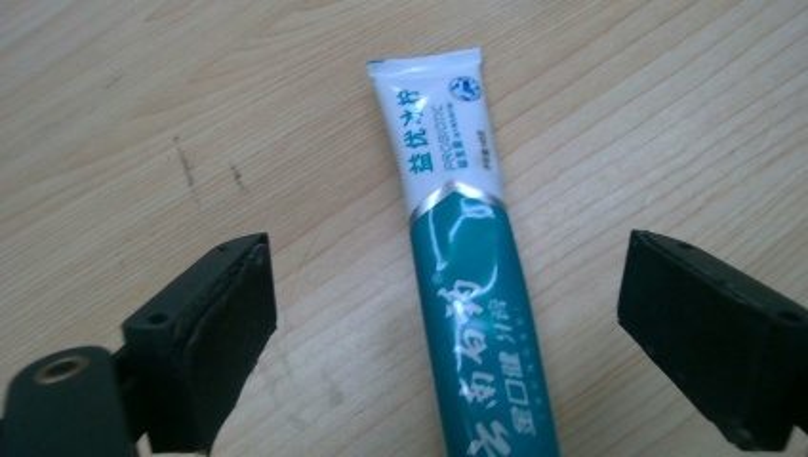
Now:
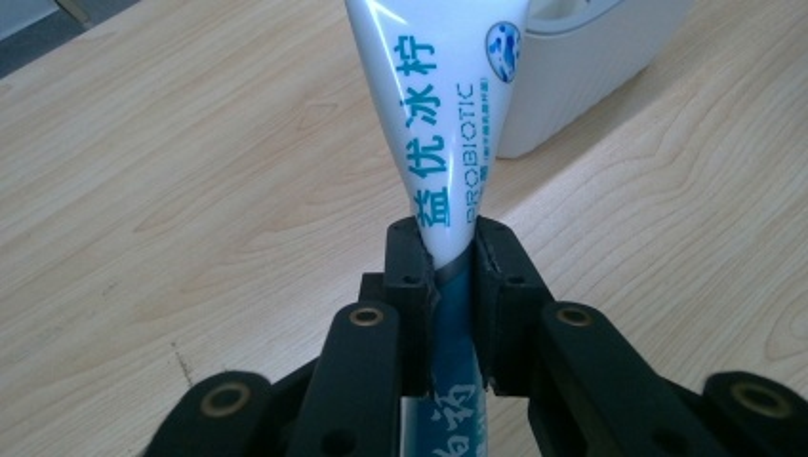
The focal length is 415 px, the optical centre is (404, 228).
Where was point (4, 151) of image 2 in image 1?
out of view
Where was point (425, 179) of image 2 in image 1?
moved
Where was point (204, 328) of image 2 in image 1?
[213, 120]
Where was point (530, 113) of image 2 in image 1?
out of view
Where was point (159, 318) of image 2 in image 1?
[163, 111]
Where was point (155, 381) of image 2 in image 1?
[152, 179]
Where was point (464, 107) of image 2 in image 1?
moved
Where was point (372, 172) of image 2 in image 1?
out of view
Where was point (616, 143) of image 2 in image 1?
out of view
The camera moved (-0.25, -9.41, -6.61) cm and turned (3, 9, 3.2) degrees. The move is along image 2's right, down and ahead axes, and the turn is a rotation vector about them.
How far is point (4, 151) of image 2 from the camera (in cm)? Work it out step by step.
In image 1: out of view, so can't triangulate
Estimated depth ≈ 29.6 cm
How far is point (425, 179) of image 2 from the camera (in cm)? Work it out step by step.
In image 1: it moved, so can't triangulate
Estimated depth ≈ 8.7 cm
